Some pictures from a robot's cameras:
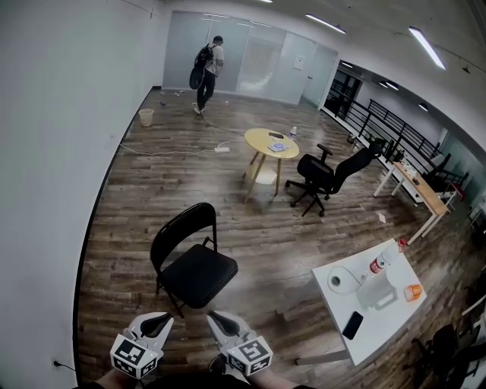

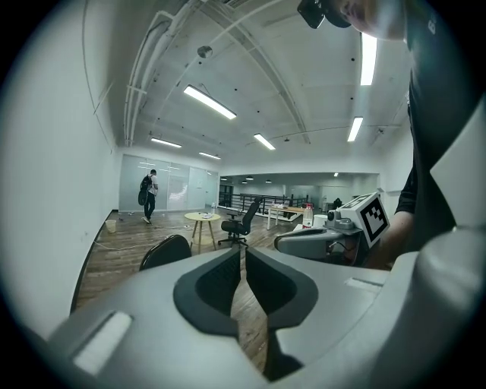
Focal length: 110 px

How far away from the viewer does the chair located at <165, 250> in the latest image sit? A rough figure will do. around 0.4m
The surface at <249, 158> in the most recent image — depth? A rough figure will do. around 5.4m
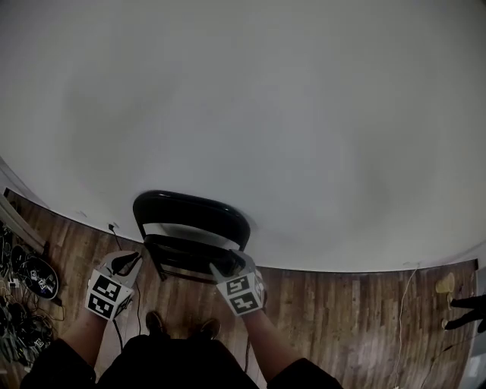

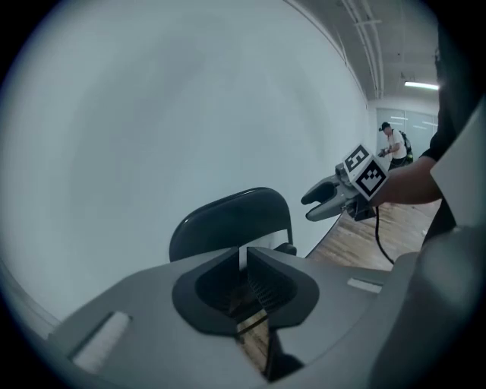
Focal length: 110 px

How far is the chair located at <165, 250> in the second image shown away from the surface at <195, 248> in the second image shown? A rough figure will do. around 1.8m
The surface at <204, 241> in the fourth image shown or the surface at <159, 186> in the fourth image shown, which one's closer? the surface at <159, 186> in the fourth image shown
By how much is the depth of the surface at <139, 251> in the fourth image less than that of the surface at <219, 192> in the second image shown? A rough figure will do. 5.8m
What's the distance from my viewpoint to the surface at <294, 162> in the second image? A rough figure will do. around 4.3m
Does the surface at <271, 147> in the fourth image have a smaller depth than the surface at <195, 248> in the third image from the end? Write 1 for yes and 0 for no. 1
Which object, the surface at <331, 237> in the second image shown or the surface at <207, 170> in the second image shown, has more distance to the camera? the surface at <207, 170> in the second image shown
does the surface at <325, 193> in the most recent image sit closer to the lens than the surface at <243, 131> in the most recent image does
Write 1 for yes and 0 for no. 1
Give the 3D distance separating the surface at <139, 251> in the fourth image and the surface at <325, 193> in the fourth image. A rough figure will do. around 0.5m
